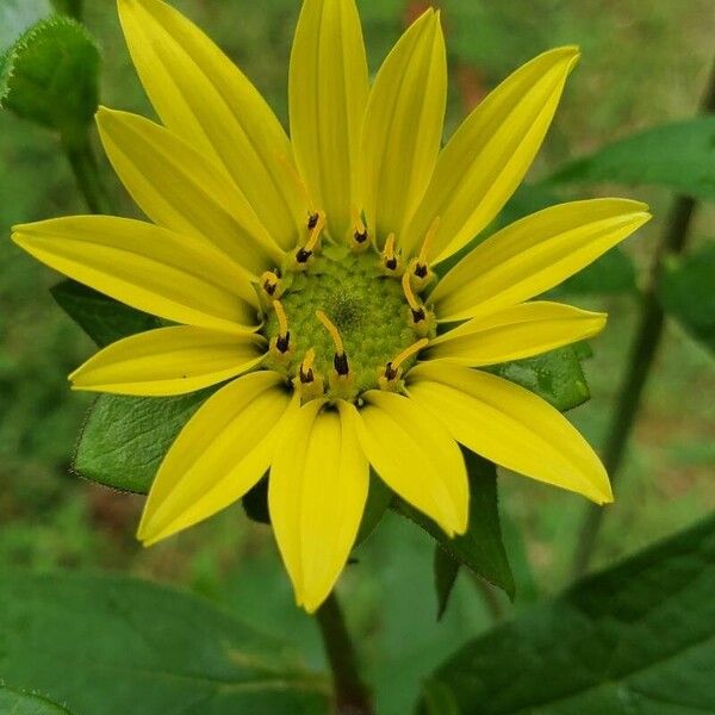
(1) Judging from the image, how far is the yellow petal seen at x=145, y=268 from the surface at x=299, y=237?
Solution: 2.1 centimeters
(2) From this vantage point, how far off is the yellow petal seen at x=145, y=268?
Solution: 15.0 centimeters
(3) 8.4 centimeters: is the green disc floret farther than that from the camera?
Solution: yes
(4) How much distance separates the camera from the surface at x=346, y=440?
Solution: 15.0 centimeters
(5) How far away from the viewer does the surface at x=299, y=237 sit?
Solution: 16.6 centimeters
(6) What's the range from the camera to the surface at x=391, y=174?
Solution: 16.0 centimeters
